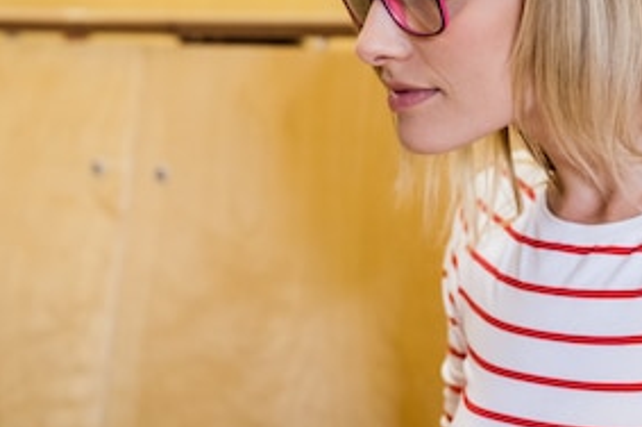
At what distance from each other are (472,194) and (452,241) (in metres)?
0.06

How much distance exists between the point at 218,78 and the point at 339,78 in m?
0.15

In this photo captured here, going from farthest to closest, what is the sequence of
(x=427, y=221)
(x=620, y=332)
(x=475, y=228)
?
(x=427, y=221) > (x=475, y=228) > (x=620, y=332)

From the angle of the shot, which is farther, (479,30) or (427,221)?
(427,221)

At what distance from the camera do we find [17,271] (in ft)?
6.16

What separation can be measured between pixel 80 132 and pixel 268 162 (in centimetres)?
25

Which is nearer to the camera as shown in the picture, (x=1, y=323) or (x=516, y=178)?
(x=516, y=178)

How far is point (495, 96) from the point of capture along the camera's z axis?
3.69ft

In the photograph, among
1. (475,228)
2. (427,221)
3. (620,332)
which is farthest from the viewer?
(427,221)

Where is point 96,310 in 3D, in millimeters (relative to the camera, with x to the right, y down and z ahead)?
(-256, 110, 1837)

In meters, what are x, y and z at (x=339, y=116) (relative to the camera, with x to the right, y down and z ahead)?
(0.02, -0.10, 1.71)

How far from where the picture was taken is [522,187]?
51.2 inches

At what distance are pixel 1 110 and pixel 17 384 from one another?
32cm

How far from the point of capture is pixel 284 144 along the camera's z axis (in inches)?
68.4

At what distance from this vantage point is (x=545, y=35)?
1092 millimetres

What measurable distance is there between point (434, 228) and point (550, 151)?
0.47 metres

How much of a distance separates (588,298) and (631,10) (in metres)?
0.20

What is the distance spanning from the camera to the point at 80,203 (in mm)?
1856

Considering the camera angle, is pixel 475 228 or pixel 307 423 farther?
pixel 307 423

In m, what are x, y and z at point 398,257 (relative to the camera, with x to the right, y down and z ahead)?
(0.08, 0.05, 1.67)

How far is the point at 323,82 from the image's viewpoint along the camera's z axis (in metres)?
1.71

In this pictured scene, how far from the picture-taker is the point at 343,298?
5.57 feet

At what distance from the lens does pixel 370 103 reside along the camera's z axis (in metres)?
1.68
